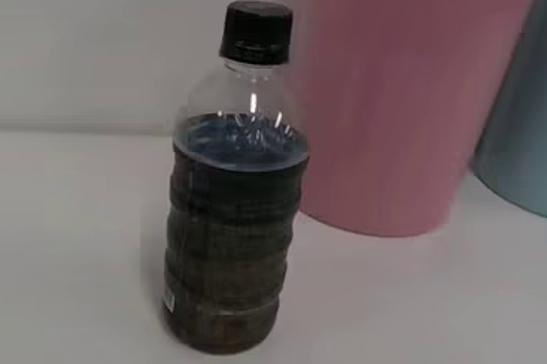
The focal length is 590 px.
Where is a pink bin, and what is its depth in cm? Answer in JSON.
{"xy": [412, 63], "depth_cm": 38.2}
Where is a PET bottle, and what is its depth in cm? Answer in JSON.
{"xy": [233, 202], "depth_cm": 27.6}
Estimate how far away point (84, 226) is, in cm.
43.5
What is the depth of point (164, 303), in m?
0.35
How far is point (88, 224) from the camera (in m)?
0.44
